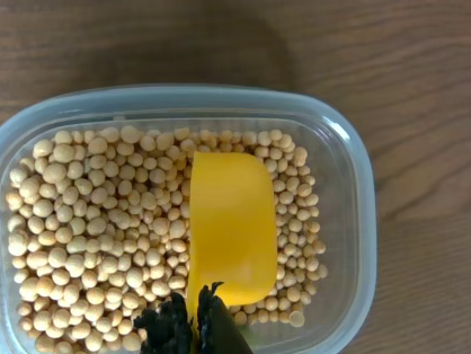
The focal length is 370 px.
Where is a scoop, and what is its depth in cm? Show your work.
Location: (232, 189)
Edges: (230, 305), (236, 154)
Span in the image = √((236 - 230)² + (305 - 154)²) = 151 px
True span ≈ 5.7 cm
Depth = focal length · true span / span in the image = 370 · 5.7 / 151 = 14.0 cm
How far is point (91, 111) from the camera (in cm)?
13.3
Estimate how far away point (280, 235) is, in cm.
17.7
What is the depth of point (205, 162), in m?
0.14
